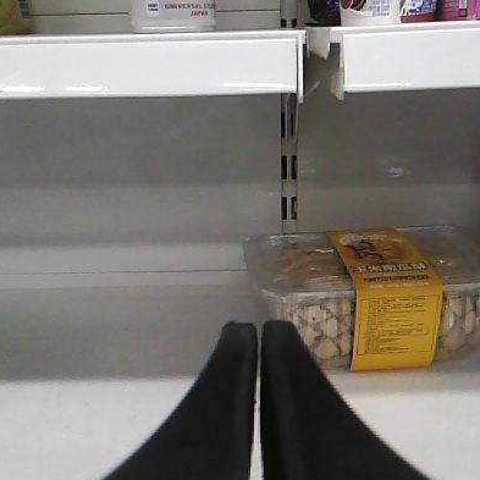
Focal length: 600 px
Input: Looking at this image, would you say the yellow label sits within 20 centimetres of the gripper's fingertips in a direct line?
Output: no
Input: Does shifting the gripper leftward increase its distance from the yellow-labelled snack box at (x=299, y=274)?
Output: yes
